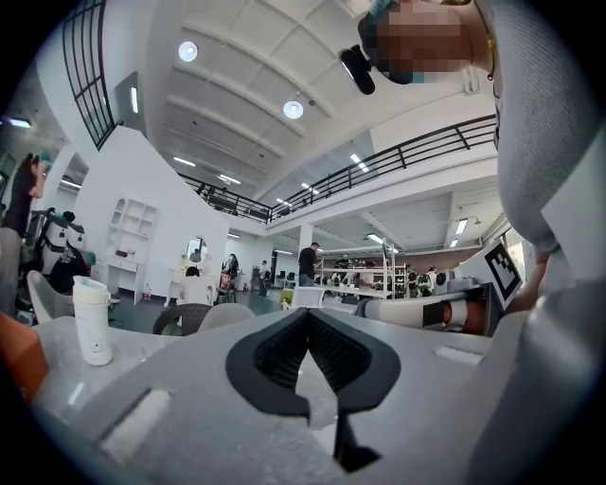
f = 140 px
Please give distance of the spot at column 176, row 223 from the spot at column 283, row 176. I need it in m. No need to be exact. 4.45 meters
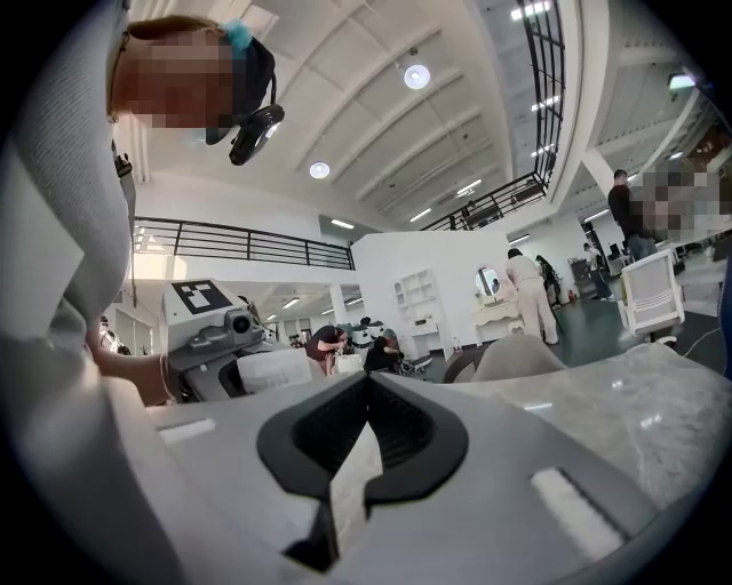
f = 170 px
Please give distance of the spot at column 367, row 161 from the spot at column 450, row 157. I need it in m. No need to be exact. 3.10 meters
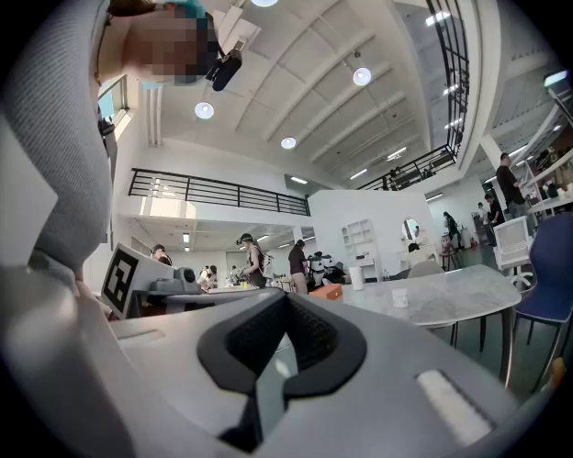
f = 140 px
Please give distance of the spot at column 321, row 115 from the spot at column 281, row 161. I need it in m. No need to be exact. 2.58 meters
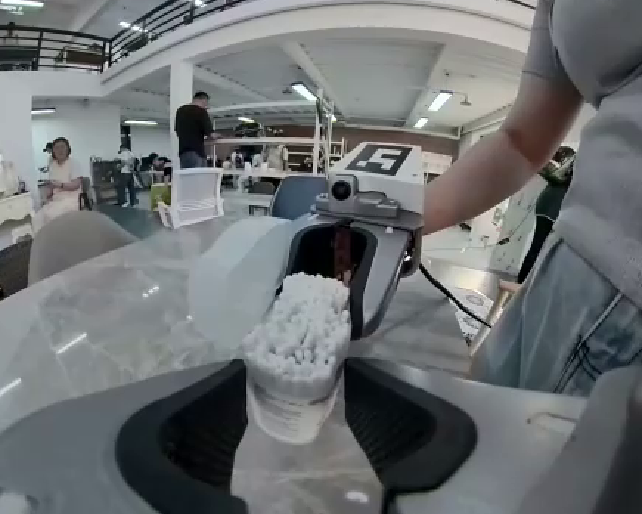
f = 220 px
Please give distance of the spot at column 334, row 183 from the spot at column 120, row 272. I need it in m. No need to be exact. 0.41 meters
